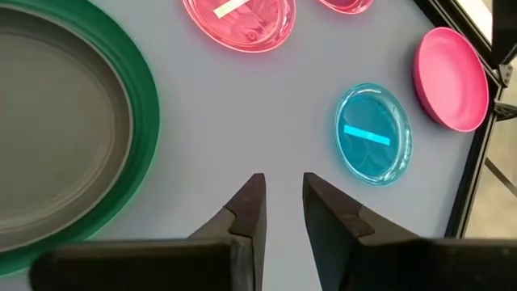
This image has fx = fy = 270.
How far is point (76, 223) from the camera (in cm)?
23.0
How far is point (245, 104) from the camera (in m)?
0.332
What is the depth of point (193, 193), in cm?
29.0
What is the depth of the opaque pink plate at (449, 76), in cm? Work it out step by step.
Real size ≈ 20.0 cm
Edges: (433, 29), (467, 131)
Size in the image = √((467 − 433)² + (131 − 29)²) = 108 px
Distance = focal length × real size ÷ size in the image = 270 × 20.0 ÷ 108 = 50.0 cm
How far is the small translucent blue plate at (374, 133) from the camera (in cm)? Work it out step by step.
Real size ≈ 15.8 cm
Edges: (374, 84), (374, 184)
Size in the image = 184 − 84 = 100 px
Distance = focal length × real size ÷ size in the image = 270 × 15.8 ÷ 100 = 42.7 cm
